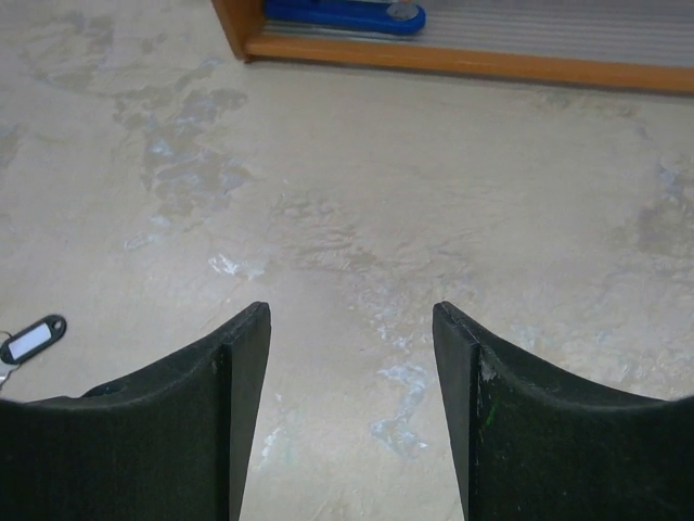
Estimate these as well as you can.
The actual distance between the surface at column 517, row 123 and the surface at column 141, row 270 is close to 32.7 cm.
For the surface at column 141, row 270 versus the surface at column 171, row 422, the deeper object is the surface at column 141, row 270.
The range from the camera to the surface at column 547, row 119 is 35.2 cm.
Looking at the surface at column 608, row 264 and the surface at column 360, row 43, the one further back is the surface at column 360, row 43.
From the lens, the surface at column 517, row 123 is about 35.3 cm away.
The distance between the lens and the surface at column 315, row 161 is 35.5 cm.
